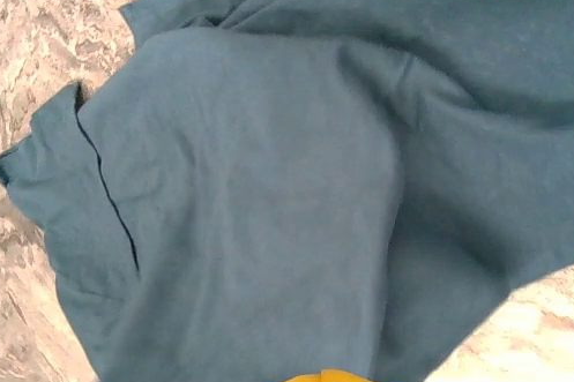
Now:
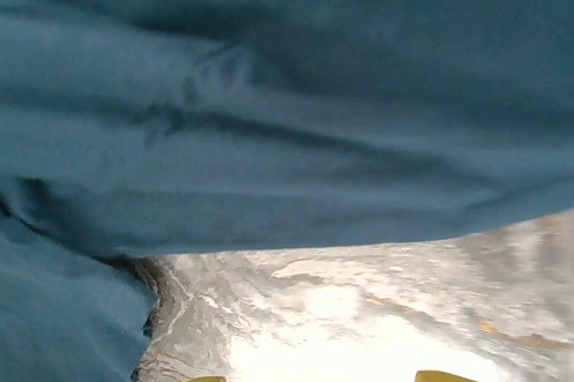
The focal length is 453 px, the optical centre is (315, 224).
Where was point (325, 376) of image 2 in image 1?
out of view
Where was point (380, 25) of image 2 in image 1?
[561, 88]
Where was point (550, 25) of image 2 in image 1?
out of view
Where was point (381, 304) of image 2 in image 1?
[560, 321]
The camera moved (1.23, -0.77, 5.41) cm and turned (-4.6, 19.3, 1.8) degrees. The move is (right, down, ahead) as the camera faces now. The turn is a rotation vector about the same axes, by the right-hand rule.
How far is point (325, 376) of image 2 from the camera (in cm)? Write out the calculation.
In image 1: out of view, so can't triangulate
Depth by eye ~ 19.9 cm
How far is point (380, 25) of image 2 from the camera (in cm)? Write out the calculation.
In image 1: (561, 88)
Lens distortion: small
With the camera's turn undone = (561, 88) rotated by (4.6, -19.3, -1.8) degrees = (388, 60)
Shift in y = 60 - 25 = 35 px
Pixels from centre = 60 - 224 = -164 px
Depth = (focal length * move down - pixels from centre * move ahead) / shift = (453 * (-0.77) - (-164) * 5.41) / 35 = (-348.81 - (-887.24)) / 35 = 538.43 / 35 = 15.4 cm
